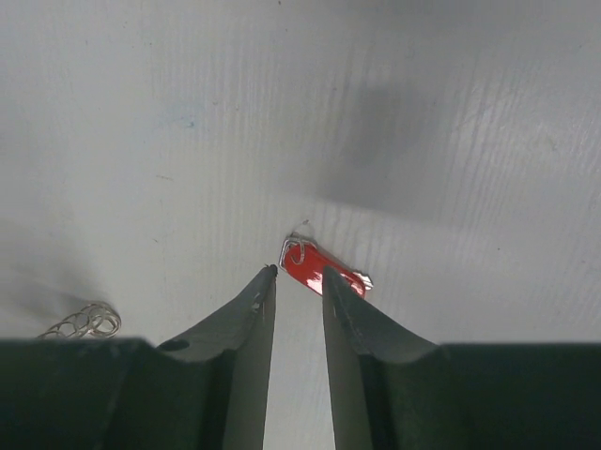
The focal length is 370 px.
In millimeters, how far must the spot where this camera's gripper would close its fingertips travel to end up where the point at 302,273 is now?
54

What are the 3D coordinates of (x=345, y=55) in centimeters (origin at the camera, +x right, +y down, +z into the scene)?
(1.9, -7.6, 15.9)

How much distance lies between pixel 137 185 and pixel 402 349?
7.64 inches

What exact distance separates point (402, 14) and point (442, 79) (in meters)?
0.031

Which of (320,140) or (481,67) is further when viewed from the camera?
(320,140)

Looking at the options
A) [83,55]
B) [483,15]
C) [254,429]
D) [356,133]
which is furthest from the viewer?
[83,55]

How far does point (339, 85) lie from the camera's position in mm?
165

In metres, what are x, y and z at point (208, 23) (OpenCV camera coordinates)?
(-0.043, -0.096, 0.169)

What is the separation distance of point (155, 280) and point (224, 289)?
0.051m

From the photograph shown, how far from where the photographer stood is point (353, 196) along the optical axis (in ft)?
0.602

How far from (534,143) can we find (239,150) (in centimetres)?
13.5

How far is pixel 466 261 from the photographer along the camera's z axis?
18.0 centimetres

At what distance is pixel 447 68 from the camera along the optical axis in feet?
0.494

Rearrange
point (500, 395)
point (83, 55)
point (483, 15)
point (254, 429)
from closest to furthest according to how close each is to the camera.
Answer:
1. point (500, 395)
2. point (254, 429)
3. point (483, 15)
4. point (83, 55)

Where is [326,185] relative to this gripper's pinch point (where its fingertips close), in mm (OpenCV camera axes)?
(14, -40, 36)

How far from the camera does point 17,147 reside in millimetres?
230

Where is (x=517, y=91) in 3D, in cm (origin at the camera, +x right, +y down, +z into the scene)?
(8.8, -5.6, 14.7)

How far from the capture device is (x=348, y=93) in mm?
165

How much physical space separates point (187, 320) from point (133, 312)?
4.4 centimetres

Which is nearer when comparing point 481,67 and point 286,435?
point 481,67

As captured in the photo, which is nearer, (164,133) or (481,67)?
(481,67)

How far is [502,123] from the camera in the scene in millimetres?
153

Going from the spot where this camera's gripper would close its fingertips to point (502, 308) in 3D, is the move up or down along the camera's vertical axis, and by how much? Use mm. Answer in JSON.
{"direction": "down", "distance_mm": 23}

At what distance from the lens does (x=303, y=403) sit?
0.824ft

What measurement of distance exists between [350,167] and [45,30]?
0.582ft

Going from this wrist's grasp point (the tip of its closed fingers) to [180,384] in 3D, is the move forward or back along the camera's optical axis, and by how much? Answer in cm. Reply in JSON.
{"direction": "back", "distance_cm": 10.5}

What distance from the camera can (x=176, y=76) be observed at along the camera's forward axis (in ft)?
0.602
